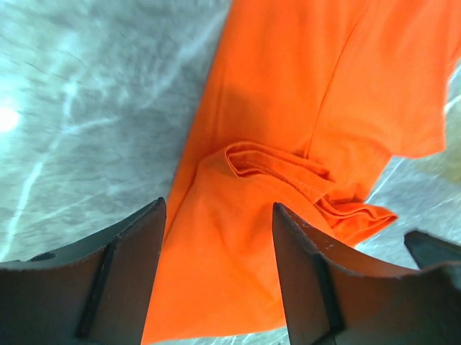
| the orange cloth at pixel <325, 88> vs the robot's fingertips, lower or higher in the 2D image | Higher. |
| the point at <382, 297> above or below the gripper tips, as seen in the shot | Below. |
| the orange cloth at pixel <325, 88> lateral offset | 7.1 cm right. |
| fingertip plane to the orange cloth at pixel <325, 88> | 8.7 cm. |
